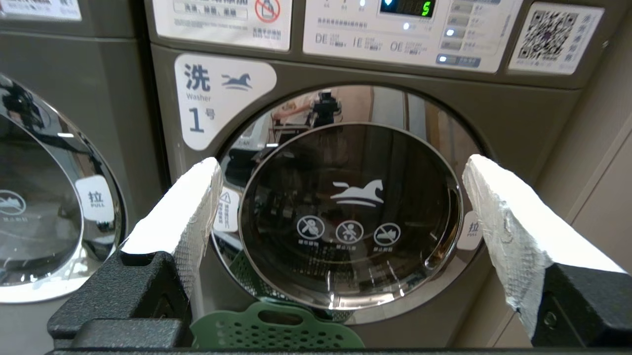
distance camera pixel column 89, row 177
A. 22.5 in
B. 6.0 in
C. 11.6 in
A
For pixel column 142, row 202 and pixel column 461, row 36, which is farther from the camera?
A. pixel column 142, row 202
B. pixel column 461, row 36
A
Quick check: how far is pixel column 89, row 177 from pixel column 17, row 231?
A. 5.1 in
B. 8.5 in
B
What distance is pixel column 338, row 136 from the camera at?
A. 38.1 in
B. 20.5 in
B
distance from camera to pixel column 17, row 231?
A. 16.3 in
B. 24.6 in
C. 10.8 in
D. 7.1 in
B
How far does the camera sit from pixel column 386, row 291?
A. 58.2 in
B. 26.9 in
B
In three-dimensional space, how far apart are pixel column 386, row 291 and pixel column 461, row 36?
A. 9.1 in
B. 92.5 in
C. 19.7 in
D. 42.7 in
C
